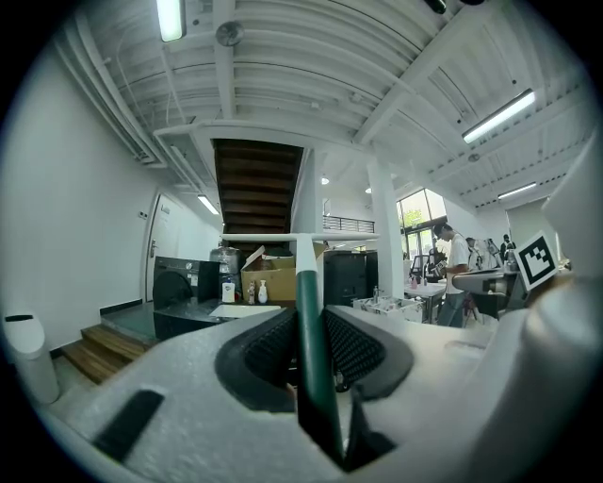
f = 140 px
(1) What's the additional depth of the spot at (x=186, y=208) compared with the green handle near (x=311, y=348)?
Solution: Approx. 9.1 ft
(2) Can you tell how far the spot at (x=312, y=296) is from the camera?
Solution: Approx. 0.3 ft
(3) Camera distance of the spot at (x=201, y=256)?
Solution: Approx. 11.7 ft
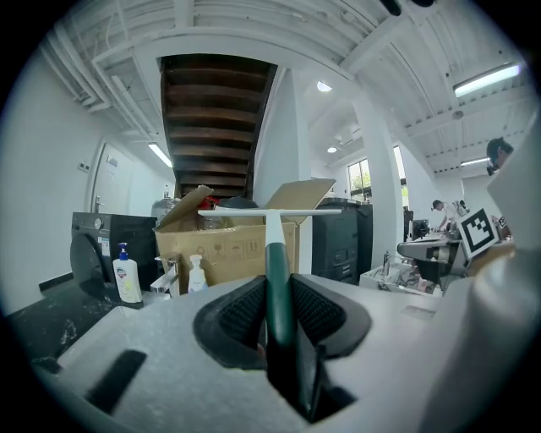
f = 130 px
(4) What's the additional depth of the spot at (x=369, y=200) compared with the handle near (x=277, y=278)?
Solution: Approx. 15.5 ft
(5) Can you tell how far the blade near (x=270, y=212) is from the camera?
Solution: Approx. 0.5 ft
(6) Camera distance of the spot at (x=295, y=198)?
Solution: Approx. 2.2 ft
